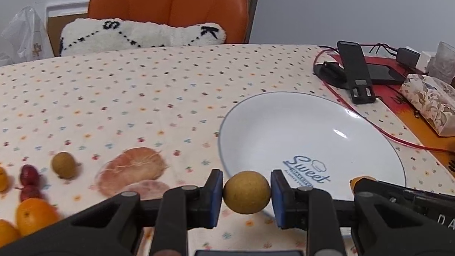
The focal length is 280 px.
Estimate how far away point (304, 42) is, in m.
1.42
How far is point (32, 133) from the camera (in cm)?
25.6
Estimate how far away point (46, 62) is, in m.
0.38
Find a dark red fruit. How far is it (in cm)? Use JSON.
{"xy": [30, 176], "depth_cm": 19.4}
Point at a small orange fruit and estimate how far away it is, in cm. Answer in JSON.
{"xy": [36, 213], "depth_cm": 15.5}
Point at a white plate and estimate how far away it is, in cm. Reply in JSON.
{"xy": [320, 143], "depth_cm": 33.0}
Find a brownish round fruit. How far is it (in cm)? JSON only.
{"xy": [246, 193], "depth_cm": 13.5}
